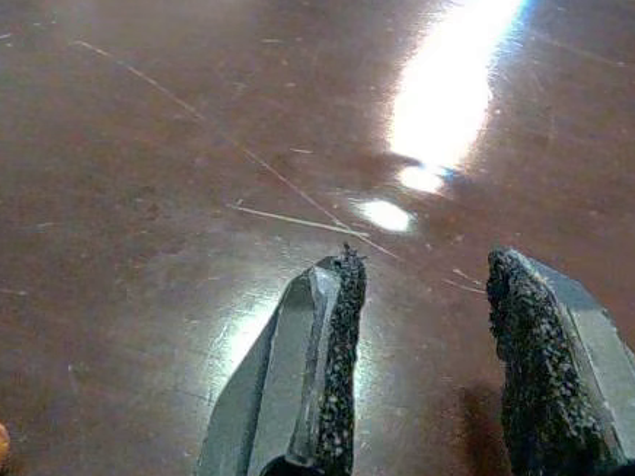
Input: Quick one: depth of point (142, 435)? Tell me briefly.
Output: It's roughly 4.3 inches from the lens.
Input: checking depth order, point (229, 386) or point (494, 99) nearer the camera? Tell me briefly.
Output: Looks like point (229, 386).
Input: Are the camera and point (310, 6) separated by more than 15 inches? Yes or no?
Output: no
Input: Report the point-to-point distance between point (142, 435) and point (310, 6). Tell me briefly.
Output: About 7.4 inches apart.
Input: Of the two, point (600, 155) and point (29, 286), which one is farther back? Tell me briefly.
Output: Point (600, 155), by depth.
